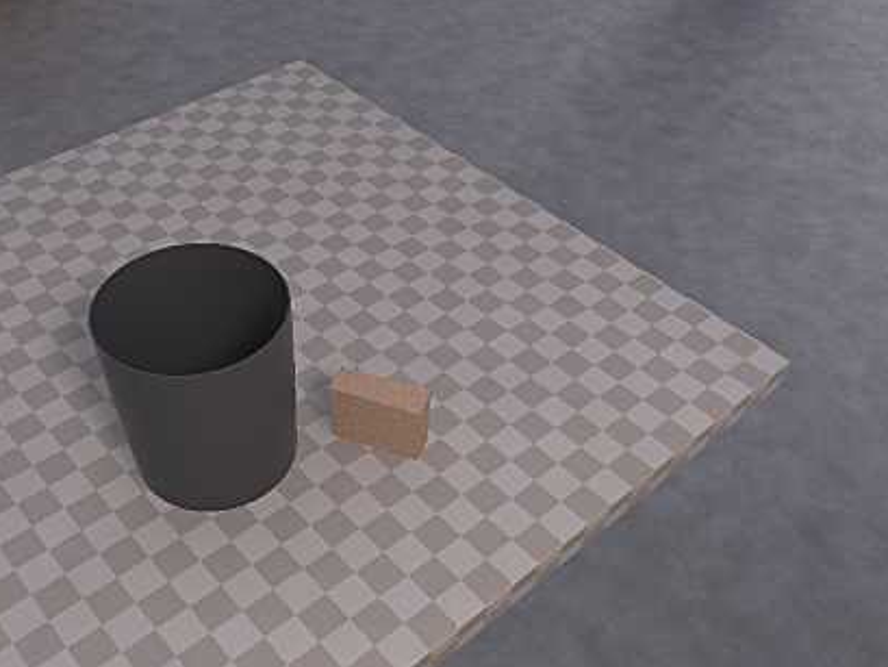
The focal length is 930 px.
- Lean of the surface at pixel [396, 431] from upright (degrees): 0
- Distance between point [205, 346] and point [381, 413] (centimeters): 13.6
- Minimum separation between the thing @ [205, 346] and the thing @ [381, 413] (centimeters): 2.2
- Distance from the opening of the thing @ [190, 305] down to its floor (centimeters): 12.7
